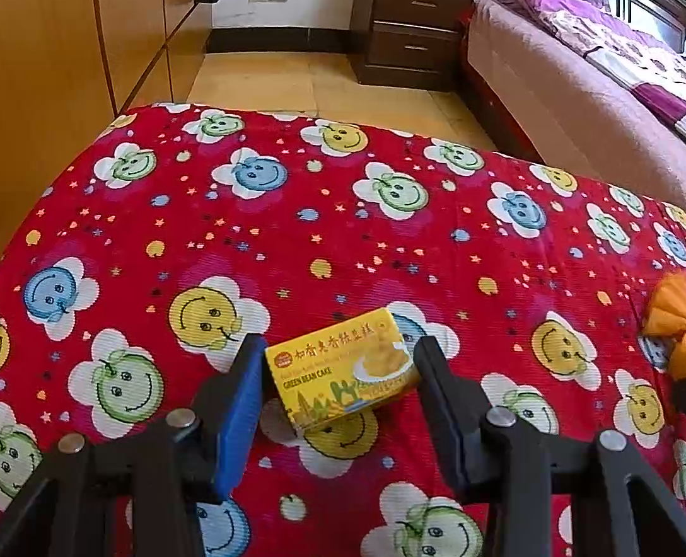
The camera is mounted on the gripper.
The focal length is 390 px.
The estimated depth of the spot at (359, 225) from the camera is 18cm.
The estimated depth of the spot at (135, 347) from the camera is 13cm.
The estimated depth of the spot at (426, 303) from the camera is 16cm.
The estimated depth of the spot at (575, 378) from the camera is 14cm.
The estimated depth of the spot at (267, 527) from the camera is 10cm.
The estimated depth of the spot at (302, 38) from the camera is 151cm.
